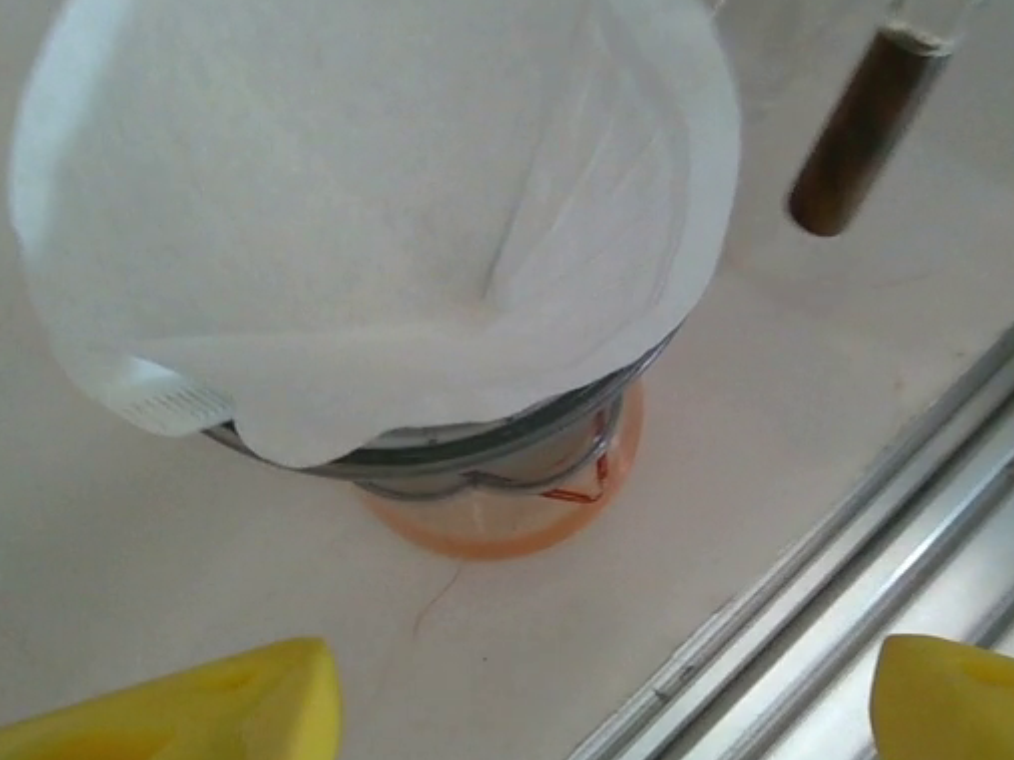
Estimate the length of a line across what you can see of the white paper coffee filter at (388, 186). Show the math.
True size ≈ 10.5 cm
Edge pixels: (9, 186), (736, 186)
Size in pixels = 736 - 9 = 727 px
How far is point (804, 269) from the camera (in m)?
0.305
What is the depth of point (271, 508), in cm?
27.2
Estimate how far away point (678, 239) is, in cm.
12.2
